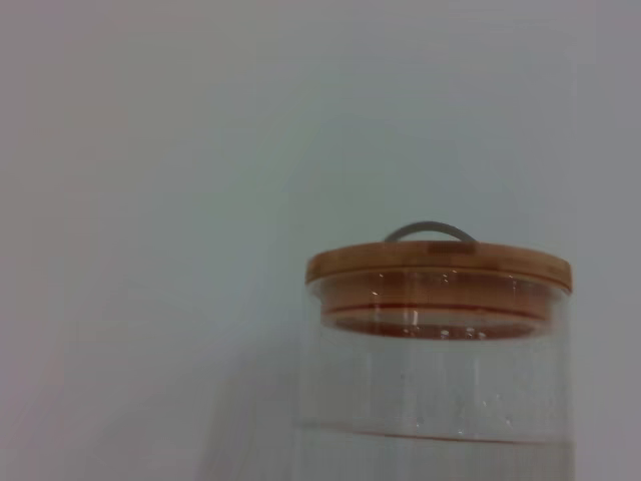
Is pixel (637, 413) nearer the camera than pixel (404, 315), or is it the reverse?
Answer: pixel (404, 315)
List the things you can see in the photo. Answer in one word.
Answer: Jar
At what distance from the camera does pixel (425, 228) appear, in m? Digits only.
Answer: 0.478
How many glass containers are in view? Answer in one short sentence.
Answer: There is one glass container in view.
Which object lies further away from the lens, pixel (538, 294) or pixel (575, 185)?
Answer: pixel (575, 185)
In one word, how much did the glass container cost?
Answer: Unknown
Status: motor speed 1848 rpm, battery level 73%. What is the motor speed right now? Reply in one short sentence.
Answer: The motor speed is 1848 rpm.
Is it the wooden lid located at (438, 265) or pixel (18, 86) that's farther from the camera?
Answer: pixel (18, 86)
